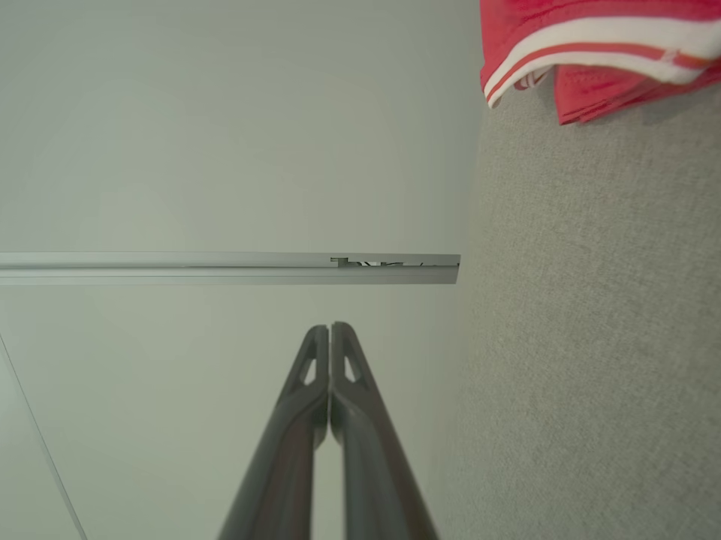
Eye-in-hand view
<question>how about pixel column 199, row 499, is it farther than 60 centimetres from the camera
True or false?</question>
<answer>True</answer>
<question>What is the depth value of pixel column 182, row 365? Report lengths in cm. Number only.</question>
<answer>82.2</answer>
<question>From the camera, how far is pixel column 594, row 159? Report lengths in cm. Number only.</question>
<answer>20.8</answer>
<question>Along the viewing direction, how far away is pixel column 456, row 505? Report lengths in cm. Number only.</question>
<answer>37.4</answer>
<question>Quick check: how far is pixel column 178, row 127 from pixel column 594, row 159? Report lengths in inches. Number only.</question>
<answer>26.2</answer>
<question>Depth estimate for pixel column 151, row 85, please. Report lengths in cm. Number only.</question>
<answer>63.0</answer>
